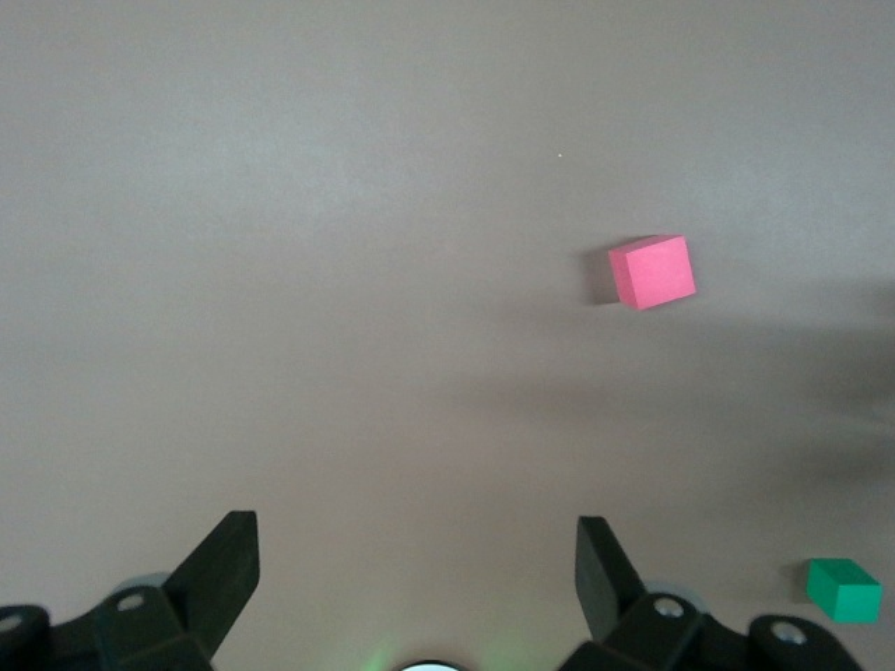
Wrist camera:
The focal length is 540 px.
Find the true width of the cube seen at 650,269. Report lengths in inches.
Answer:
2.8 in.
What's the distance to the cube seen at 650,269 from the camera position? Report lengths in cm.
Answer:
53.1 cm.
